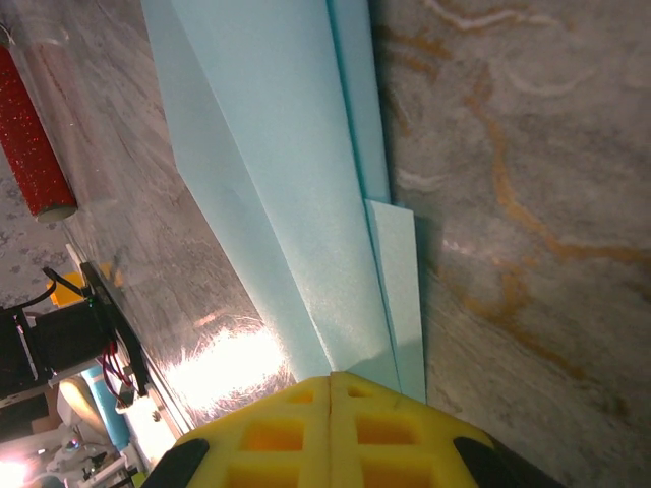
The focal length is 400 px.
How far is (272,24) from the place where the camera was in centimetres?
6.7

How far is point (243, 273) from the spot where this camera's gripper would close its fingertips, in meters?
0.044

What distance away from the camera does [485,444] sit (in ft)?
0.202

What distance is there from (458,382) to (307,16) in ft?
0.208

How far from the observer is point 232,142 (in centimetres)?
9.8

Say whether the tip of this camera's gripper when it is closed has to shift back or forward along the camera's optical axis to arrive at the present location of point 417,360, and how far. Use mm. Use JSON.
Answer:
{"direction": "back", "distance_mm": 23}

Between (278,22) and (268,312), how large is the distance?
72 mm

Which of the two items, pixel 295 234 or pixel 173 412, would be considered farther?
pixel 173 412

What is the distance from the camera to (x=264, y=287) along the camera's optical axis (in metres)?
0.108

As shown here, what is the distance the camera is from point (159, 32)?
116mm

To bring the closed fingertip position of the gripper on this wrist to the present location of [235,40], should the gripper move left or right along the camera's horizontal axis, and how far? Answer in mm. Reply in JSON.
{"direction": "left", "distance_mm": 19}

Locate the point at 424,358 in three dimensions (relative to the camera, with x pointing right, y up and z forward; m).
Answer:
(0.017, -0.020, 0.070)

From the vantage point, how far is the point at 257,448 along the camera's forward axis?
7.2 cm

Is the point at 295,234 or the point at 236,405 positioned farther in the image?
the point at 236,405

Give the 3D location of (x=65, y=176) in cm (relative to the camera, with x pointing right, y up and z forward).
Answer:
(-26.7, 7.0, 40.2)

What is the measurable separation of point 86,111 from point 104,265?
191 mm

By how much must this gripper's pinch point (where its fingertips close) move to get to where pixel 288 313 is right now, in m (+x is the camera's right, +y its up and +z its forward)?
(-0.011, 0.018, 0.008)

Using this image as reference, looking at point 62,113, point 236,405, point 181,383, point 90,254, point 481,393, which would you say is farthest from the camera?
point 90,254

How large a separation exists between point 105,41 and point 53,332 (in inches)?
13.09

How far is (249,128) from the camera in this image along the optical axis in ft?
0.278

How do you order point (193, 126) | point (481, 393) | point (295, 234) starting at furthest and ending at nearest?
point (193, 126) > point (295, 234) > point (481, 393)

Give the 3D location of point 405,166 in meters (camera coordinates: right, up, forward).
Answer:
(0.012, 0.012, 0.061)

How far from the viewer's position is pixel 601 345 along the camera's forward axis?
0.046 m

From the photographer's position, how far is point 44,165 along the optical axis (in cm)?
39.0

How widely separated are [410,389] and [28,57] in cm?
45.6

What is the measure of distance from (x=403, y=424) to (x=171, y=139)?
114mm

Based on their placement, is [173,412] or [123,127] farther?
[173,412]
